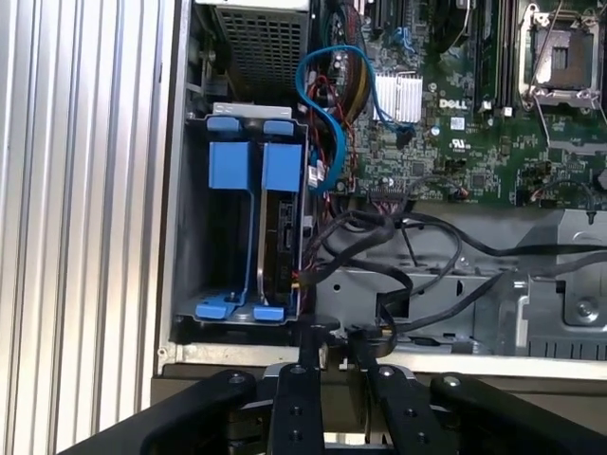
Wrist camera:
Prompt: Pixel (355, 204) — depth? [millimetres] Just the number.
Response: 354

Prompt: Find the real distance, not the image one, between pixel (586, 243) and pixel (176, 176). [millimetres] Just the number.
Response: 283

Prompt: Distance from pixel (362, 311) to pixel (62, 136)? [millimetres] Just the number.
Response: 314

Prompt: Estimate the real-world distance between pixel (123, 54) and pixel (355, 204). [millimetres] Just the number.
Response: 262

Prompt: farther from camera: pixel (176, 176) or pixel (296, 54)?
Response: pixel (296, 54)

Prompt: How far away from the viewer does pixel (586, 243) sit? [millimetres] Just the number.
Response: 268

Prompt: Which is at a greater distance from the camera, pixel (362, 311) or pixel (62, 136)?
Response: pixel (62, 136)

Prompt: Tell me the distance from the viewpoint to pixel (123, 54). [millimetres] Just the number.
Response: 354

